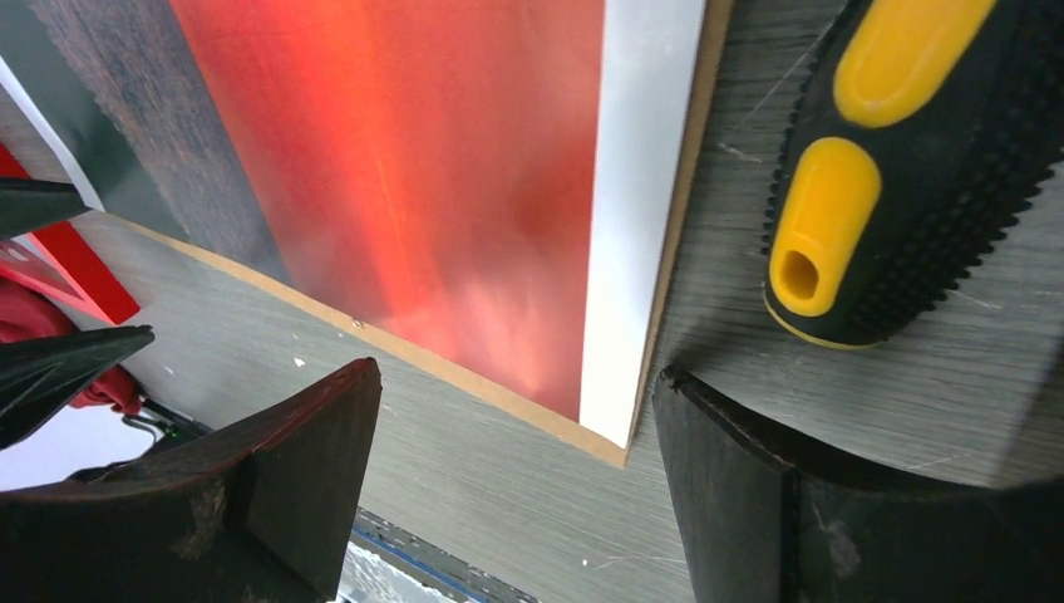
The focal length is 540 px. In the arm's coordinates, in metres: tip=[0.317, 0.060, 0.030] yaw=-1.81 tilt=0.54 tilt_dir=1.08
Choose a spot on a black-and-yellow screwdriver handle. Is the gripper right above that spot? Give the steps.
Black-and-yellow screwdriver handle: at (921, 150)
Where the gripper would land: (545, 333)
Offset right in the picture ≈ 0.061 m
Offset up in the picture ≈ 0.087 m
Picture right, in the arm's axes = (cos(yaw), sin(yaw)) = (cos(-1.81), sin(-1.81)) = (-0.237, -0.972)
Picture up, in the arm's axes = (-sin(yaw), cos(yaw)) = (0.972, -0.237)
Move = offset right · picture right + offset up · picture up = 0.061 · (-0.237, -0.972) + 0.087 · (0.972, -0.237) = (0.070, -0.080) m
Target = tip + move = (0.317, 0.060) + (0.070, -0.080) = (0.387, -0.020) m
Distance to move = √(0.070² + (-0.080)²) = 0.106 m
Lined up (within 0.02 m)? 0.106 ≥ 0.02, so no
